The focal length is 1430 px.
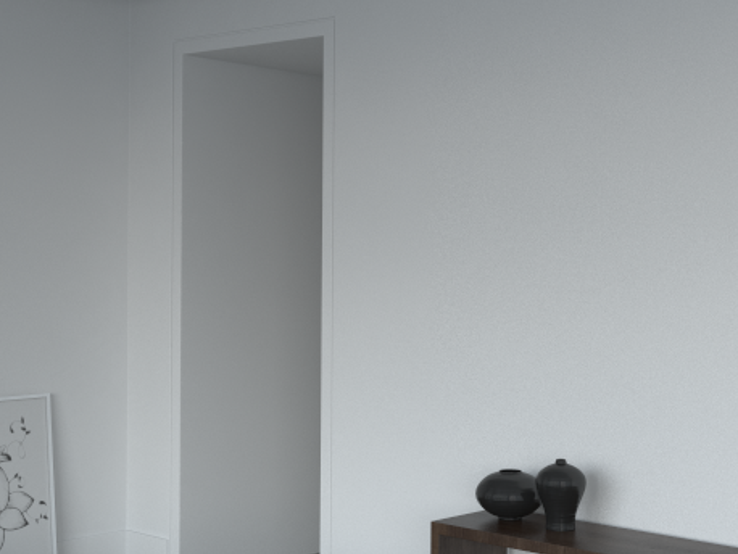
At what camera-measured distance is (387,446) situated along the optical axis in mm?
5706

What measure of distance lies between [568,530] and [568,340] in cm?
68

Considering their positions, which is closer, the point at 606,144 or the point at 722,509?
the point at 722,509

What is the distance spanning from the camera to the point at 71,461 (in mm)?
6717

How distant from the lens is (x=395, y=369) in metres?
5.67

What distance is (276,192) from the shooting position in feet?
23.1

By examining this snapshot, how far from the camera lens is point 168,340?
6699mm

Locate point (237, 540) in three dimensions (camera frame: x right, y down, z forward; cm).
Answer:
(-63, 126, 692)

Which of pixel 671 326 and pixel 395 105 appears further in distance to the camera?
pixel 395 105

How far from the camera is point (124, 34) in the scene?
6861 mm

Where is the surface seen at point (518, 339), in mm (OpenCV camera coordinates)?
(547, 227, 5225)

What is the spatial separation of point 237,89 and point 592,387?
266 cm

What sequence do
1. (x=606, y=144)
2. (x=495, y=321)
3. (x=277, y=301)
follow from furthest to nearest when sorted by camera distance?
(x=277, y=301), (x=495, y=321), (x=606, y=144)

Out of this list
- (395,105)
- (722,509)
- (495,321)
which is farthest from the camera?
(395,105)

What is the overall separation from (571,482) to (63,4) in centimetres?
340

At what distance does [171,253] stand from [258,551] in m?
1.53

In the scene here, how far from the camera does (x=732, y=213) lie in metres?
4.59

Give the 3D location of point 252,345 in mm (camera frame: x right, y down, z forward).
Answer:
(-563, 330, 6949)

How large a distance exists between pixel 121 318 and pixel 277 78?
1.39 meters

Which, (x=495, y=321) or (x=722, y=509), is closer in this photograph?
(x=722, y=509)

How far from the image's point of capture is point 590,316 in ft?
16.4

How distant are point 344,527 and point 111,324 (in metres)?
1.68

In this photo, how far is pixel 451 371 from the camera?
215 inches
